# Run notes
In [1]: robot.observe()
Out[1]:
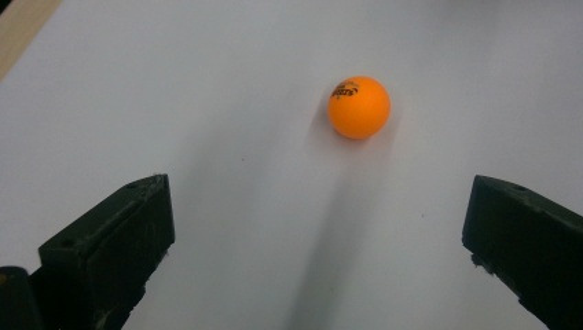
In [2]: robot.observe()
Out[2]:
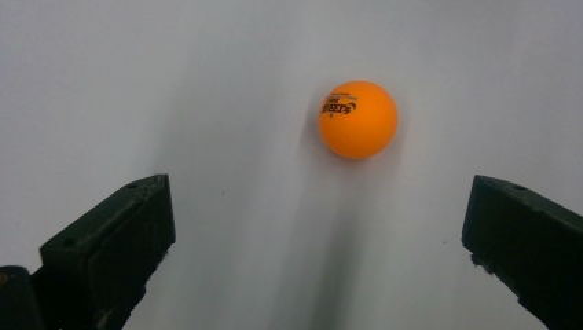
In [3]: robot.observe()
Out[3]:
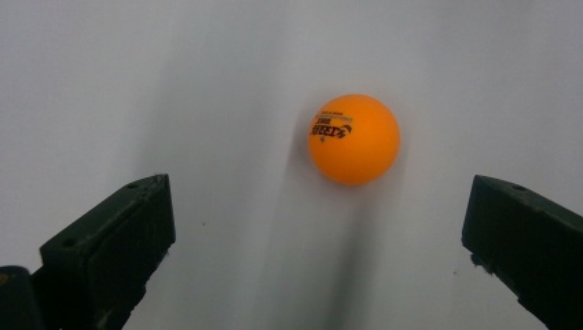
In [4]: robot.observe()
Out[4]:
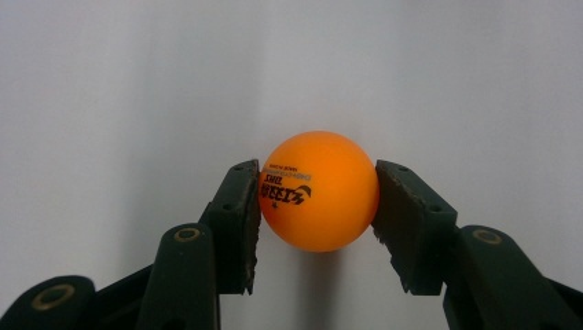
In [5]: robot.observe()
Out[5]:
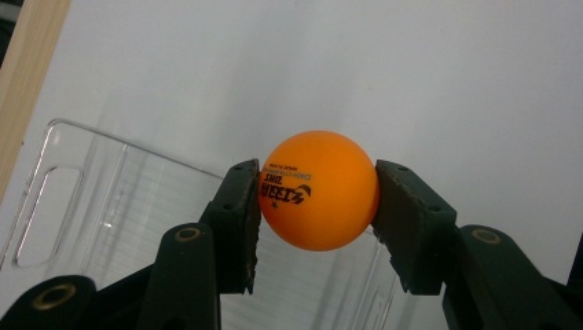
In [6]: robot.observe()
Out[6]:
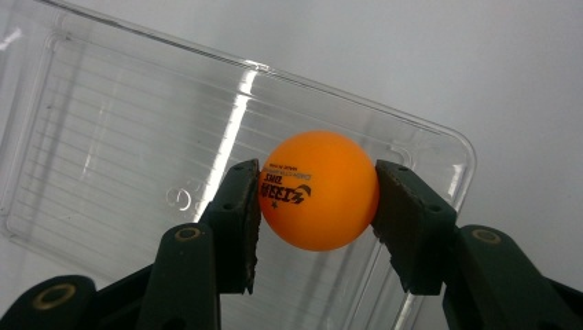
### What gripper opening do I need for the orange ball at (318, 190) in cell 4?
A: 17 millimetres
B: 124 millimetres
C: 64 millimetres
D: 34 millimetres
D

